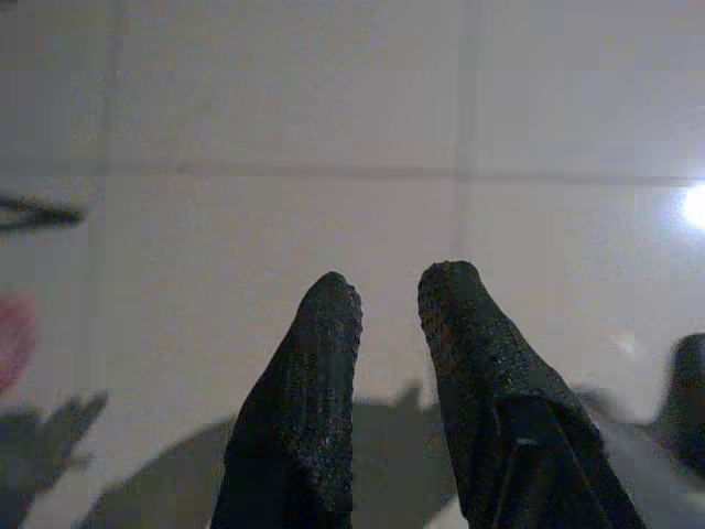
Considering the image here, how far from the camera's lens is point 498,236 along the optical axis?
64.4 cm

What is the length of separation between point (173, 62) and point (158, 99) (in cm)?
7.8

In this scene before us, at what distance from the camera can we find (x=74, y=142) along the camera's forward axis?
869mm

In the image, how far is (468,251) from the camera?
0.646m

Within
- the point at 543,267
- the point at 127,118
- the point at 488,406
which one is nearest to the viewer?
the point at 488,406

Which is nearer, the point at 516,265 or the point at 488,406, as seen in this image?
the point at 488,406

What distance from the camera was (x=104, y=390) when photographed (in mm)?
734

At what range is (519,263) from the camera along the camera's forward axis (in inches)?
24.97

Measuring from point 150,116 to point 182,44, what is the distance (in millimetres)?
151

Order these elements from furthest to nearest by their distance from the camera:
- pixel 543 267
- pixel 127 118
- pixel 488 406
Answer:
pixel 127 118, pixel 543 267, pixel 488 406

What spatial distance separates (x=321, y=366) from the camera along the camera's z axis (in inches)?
2.81

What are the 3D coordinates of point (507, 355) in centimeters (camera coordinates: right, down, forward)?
(2.3, 1.4, 6.9)

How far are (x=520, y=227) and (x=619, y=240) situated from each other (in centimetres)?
13.2

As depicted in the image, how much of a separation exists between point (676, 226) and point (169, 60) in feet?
2.937

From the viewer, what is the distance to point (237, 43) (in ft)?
2.755

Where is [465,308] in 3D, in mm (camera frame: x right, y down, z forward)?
(19, 8, 80)

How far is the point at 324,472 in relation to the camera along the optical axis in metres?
0.062

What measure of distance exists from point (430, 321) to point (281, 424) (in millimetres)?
42

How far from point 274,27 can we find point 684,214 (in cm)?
73.9

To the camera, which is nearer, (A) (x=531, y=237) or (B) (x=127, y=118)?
(A) (x=531, y=237)

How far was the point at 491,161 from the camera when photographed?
660 millimetres

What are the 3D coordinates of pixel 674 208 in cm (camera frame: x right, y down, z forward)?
(43.3, -7.4, 60.6)

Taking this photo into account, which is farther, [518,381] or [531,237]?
[531,237]
